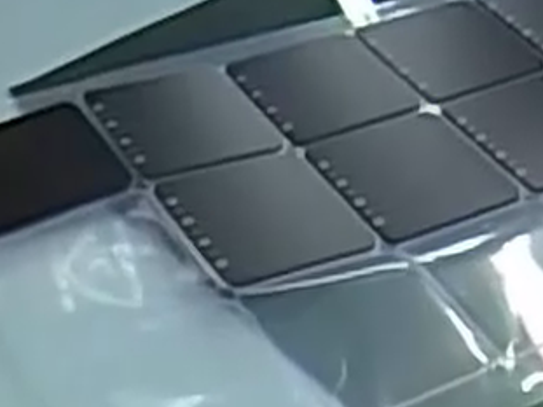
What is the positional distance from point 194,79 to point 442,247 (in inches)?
4.51

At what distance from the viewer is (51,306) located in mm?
388

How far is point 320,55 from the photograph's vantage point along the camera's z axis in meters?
0.486

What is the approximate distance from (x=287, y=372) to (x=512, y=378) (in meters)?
0.060

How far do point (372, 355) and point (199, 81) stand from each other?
0.480 feet

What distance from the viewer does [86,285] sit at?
0.393 metres

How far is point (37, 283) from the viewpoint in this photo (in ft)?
1.297

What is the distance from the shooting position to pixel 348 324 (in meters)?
0.378

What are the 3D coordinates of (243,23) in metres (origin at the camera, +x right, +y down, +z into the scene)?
(-0.010, -0.066, 0.512)

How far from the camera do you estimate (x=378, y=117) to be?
45.9 cm

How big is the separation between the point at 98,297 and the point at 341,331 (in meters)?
0.070

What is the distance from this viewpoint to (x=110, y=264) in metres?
0.397

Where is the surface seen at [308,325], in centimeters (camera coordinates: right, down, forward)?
(1.0, 3.4, 37.9)

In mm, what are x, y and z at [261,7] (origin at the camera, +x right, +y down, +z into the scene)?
(-4, -73, 519)

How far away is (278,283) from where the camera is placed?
0.388 meters

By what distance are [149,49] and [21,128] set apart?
0.226 feet

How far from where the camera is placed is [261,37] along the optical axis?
49.9cm

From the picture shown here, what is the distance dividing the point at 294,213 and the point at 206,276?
3.9 centimetres
